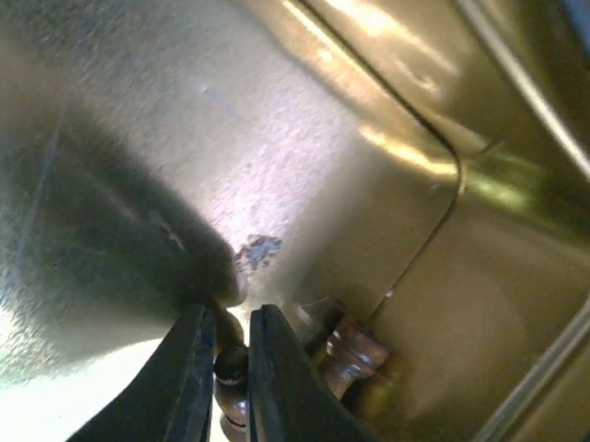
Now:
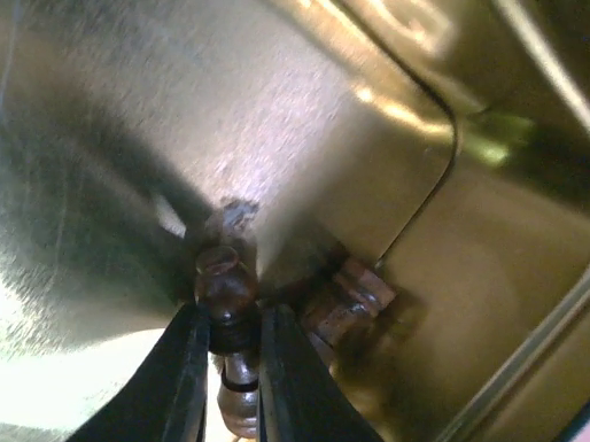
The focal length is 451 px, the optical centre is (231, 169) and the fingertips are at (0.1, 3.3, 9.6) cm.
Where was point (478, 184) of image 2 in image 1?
[481, 218]
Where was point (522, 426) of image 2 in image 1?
out of view
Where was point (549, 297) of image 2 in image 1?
[554, 325]
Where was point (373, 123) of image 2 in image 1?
[386, 163]
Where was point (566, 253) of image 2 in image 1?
[568, 283]
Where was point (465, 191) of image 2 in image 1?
[469, 226]
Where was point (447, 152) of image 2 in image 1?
[451, 188]
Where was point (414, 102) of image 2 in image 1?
[423, 143]
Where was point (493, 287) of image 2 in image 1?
[498, 316]
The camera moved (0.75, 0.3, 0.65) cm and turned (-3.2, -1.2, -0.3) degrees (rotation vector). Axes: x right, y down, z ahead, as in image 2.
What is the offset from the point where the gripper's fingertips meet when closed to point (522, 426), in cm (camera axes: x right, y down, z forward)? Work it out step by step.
In image 1: out of view, so can't triangulate
Estimated depth ~ 7.7 cm
Right of the camera = (x - centre x) * depth / focal length = (522 - 231) * 7.7 / 451 = 5.0 cm
Down from the camera = (y - centre y) * depth / focal length = (426 - 169) * 7.7 / 451 = 4.4 cm
From the fingertips = (right, down, depth) - fingertips = (5.0, 4.4, 7.7) - (0.1, 3.3, 9.6) = (4.9, 1.1, -1.9) cm
Is that point where the fingertips would close? maybe
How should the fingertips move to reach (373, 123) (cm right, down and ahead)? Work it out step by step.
In image 1: (386, 163)
Lens distortion: small
Corrected for the turn = (386, 163) rotated by (3.2, 1.2, 0.3) degrees = (397, 138)
Disparity in x = 397 - 373 = 24 px
Pixels from centre = 397 - 231 = 166 px
Depth = (focal length * move right - pixels from centre * move ahead) / disparity = (451 * 0.75 - 166 * 0.65) / 24 = (338.25 - 107.9) / 24 = 230.35 / 24 = 9.6 cm
Right of the camera = (x - centre x) * depth / focal length = (373 - 231) * 9.6 / 451 = 3.0 cm
Down from the camera = (y - centre y) * depth / focal length = (123 - 169) * 9.6 / 451 = -1.0 cm
From the fingertips = (right, down, depth) - fingertips = (3.0, -1.0, 9.6) - (0.1, 3.3, 9.6) = (2.9, -4.3, 0.0) cm
Is that point where the fingertips would close? no
